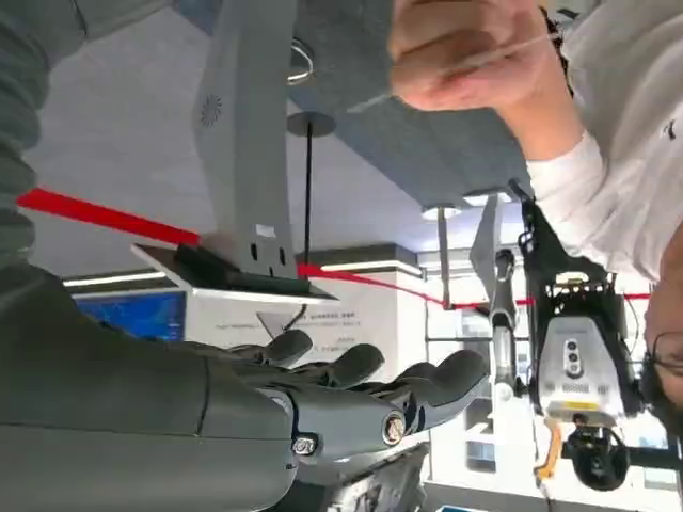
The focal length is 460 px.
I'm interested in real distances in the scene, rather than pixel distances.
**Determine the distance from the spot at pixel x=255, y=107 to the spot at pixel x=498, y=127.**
5.5 feet

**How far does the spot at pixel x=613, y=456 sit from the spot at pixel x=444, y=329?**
14.6 feet

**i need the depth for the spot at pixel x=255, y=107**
4.3 feet

